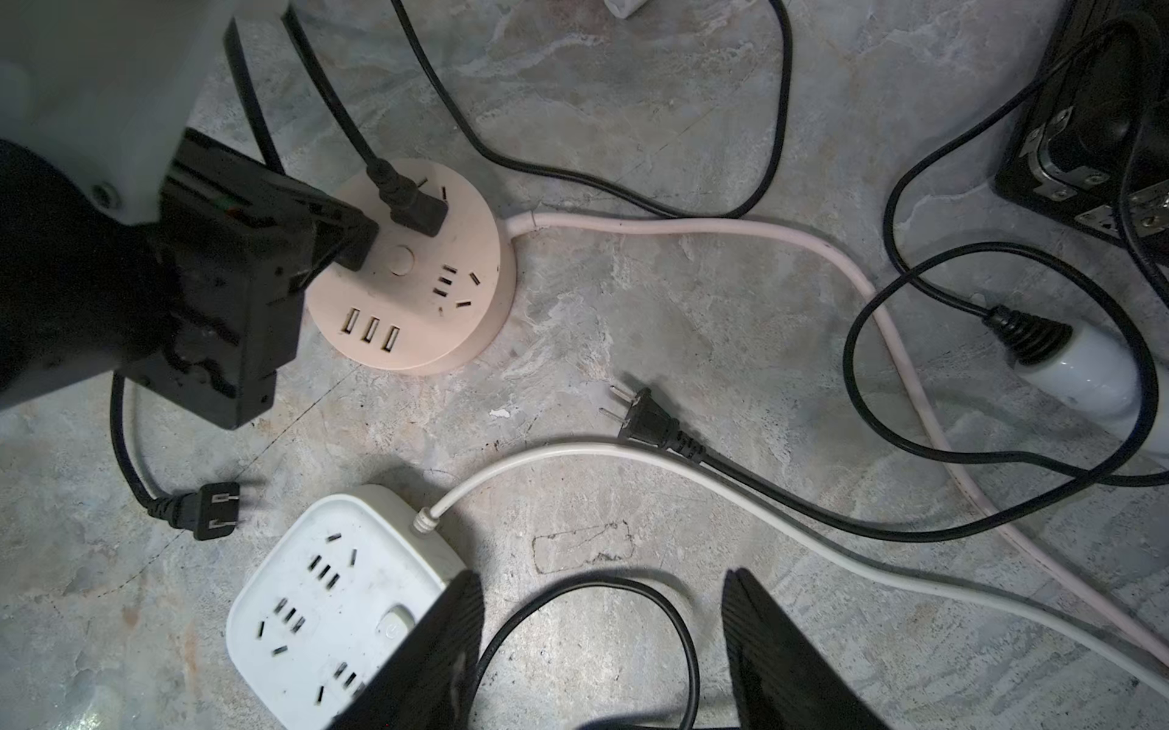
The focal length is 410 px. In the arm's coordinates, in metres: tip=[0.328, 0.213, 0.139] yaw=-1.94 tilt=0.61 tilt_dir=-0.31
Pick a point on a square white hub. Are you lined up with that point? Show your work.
Square white hub: at (316, 588)
Spot straight below the gripper: (606, 497)
Gap right in the image ≈ -0.142 m
Gap up in the image ≈ -0.038 m
Image right, in the arm's axes = (cos(yaw), sin(yaw)) = (cos(-1.94), sin(-1.94)) = (-0.361, -0.933)
Image up, in the arm's axes = (-sin(yaw), cos(yaw)) = (0.933, -0.361)
Move = gap right · image right + gap up · image up = -0.142 · (-0.361, -0.933) + (-0.038) · (0.933, -0.361) = (0.016, 0.146) m
Target = tip + move = (0.328, 0.213) + (0.016, 0.146) = (0.344, 0.359) m
Distance to move = √(0.016² + 0.146²) = 0.147 m
Lined up (within 0.02 m)? 0.147 ≥ 0.02, so no
